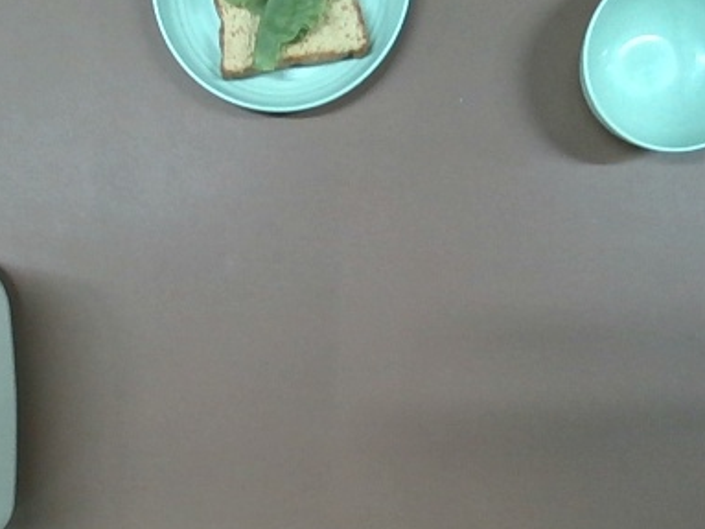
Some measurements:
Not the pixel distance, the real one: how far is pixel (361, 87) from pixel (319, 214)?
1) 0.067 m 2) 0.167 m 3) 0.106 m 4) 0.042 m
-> 3
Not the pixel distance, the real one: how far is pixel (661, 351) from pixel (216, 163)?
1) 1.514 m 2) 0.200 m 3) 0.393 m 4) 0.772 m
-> 3
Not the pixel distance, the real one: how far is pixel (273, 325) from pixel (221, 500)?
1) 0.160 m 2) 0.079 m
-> 1
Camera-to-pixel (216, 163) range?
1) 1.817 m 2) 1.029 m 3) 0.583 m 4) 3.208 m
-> 3
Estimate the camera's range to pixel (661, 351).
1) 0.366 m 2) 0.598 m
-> 2
